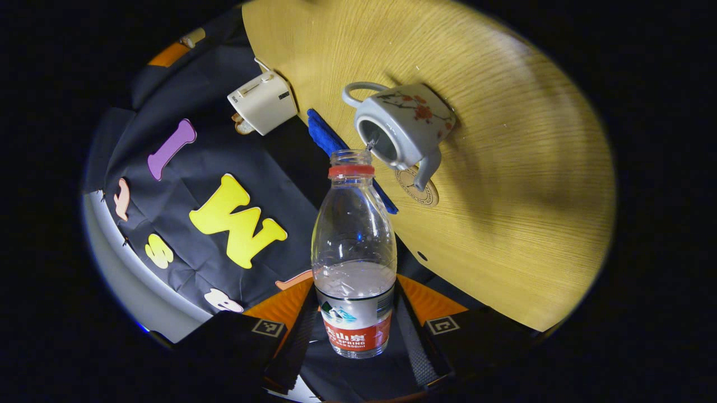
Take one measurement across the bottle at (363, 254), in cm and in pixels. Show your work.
True span ≈ 4.9 cm
Edges: (311, 254), (396, 254)
Span in the image = 396 - 311 = 85 px
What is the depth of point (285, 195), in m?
0.585
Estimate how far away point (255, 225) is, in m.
0.582
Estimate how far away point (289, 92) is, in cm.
43.9
